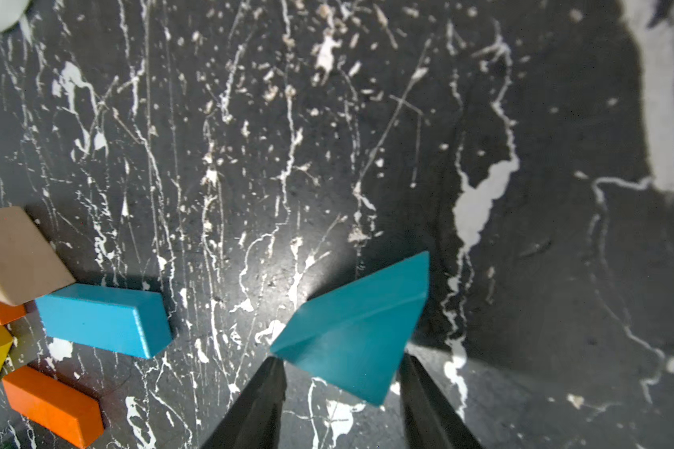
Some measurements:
From the end effector fingertips to the smoothly painted orange block seen at 46,400 it is 25 centimeters.
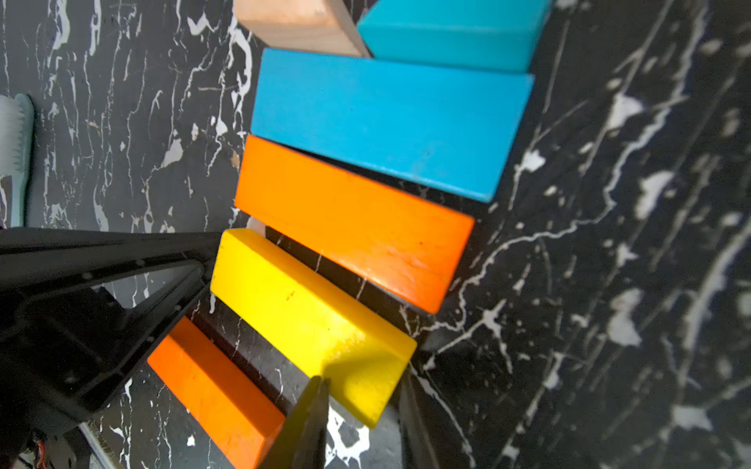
From the end effector fingertips to the yellow block seen at 340,342 it is 2 centimeters.
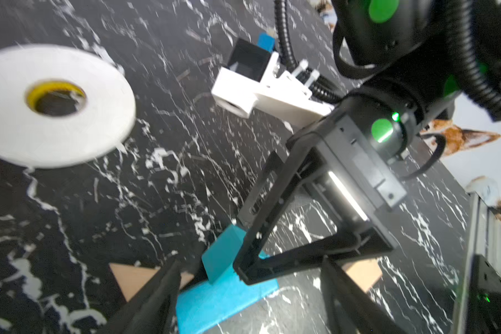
From the end effector fingertips to the white tape roll seen at 33,139 it is 20 centimeters.
